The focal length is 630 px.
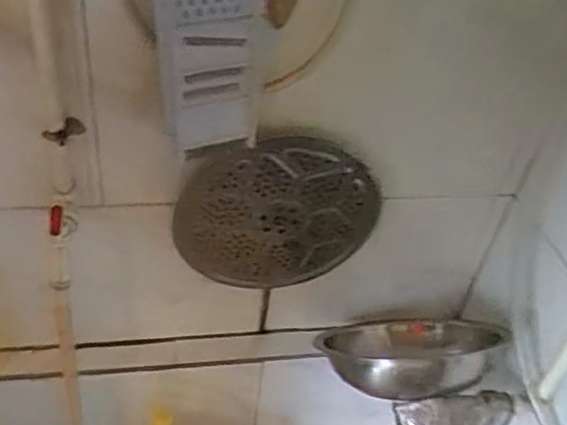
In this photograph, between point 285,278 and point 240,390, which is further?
point 240,390

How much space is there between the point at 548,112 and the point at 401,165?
218 millimetres

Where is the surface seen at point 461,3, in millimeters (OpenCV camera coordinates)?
(211, -248, 746)

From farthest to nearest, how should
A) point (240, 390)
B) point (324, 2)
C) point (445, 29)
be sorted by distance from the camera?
1. point (240, 390)
2. point (445, 29)
3. point (324, 2)

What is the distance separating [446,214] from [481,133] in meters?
0.131

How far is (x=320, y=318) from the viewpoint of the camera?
1.050 m

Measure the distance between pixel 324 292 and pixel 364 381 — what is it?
0.196m

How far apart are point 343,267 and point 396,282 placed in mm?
96

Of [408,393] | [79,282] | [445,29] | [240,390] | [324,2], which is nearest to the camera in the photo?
[324,2]

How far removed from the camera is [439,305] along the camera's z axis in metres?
1.056

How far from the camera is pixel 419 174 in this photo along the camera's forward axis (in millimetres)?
892

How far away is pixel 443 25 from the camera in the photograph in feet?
2.522

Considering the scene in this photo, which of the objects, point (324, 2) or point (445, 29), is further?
point (445, 29)

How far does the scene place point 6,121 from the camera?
28.48 inches

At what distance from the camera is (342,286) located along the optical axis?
1.020 meters

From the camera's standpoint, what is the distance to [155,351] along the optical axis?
1016 millimetres

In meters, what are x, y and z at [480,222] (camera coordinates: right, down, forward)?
(0.303, 0.015, 0.970)

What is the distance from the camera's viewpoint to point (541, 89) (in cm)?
85.7

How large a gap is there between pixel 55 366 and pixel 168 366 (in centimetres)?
17.0

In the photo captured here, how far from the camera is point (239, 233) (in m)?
0.857

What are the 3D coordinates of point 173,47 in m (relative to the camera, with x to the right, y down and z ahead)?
(-0.108, -0.160, 0.610)

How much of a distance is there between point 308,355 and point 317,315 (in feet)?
0.220
